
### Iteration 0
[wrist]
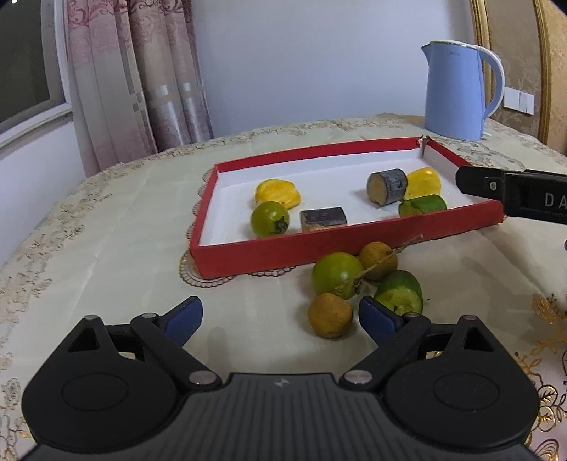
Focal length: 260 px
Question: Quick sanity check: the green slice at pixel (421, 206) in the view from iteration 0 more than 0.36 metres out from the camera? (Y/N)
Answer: N


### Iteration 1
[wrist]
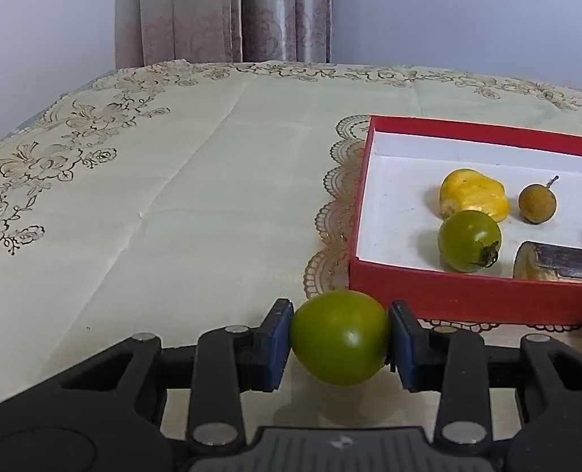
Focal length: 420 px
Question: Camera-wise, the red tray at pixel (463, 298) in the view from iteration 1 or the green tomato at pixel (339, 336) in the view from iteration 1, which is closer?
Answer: green tomato

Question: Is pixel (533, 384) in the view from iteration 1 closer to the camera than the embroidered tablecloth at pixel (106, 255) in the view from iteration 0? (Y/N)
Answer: Y

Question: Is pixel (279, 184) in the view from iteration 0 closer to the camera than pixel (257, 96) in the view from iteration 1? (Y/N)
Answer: Y

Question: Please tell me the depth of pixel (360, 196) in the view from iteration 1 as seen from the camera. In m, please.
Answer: 0.235

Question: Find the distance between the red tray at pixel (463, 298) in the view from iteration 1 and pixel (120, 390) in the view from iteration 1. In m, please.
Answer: 0.157

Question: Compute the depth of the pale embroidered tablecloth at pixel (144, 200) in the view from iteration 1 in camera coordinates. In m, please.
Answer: 0.297

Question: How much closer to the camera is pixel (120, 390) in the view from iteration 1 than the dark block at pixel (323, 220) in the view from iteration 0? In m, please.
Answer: 0.127

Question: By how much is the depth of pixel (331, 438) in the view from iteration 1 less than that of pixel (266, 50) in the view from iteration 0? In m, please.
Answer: 0.932

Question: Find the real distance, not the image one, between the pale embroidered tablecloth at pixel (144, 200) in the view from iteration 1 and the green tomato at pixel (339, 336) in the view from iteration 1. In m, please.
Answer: 0.218

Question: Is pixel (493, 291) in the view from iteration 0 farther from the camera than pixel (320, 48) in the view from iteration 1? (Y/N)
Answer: N

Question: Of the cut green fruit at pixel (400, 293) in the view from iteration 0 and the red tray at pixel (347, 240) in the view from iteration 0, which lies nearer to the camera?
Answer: cut green fruit

